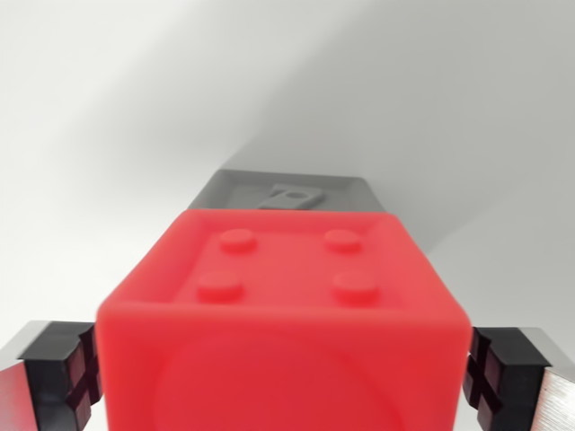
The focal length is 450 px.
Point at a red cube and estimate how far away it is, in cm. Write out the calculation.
Pixel: (260, 319)
Edge pixels: (97, 320), (467, 320)
Span in the image = 467 - 97 = 370 px
True span: about 5.3 cm
Distance = focal length * true span / span in the image = 450 * 5.3 / 370 = 6.4 cm
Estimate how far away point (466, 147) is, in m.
0.164
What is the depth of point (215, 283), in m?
0.070
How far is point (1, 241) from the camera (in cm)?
17.4
